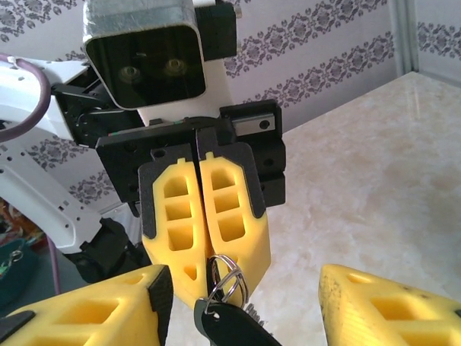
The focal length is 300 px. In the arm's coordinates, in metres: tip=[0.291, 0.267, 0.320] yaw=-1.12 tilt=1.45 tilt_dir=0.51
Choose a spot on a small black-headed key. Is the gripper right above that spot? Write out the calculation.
Small black-headed key: pixel (227, 325)
Where the gripper would land: below the image
Gap right in the image ≈ -0.013 m
Gap up in the image ≈ -0.004 m
Image right, in the arm's axes = (cos(yaw), sin(yaw)) = (cos(-1.12), sin(-1.12)) = (0.436, -0.900)
Image up, in the arm's axes = (-sin(yaw), cos(yaw)) = (0.900, 0.436)
Move = gap right × image right + gap up × image up = -0.013 × (0.436, -0.900) + (-0.004) × (0.900, 0.436) = (-0.009, 0.010) m
Goal = tip + move = (0.291, 0.267) + (-0.009, 0.010) = (0.282, 0.277) m
Distance to move = √((-0.009)² + 0.010²) = 0.013 m
Lined up (within 0.02 m)? 0.013 < 0.02, so yes
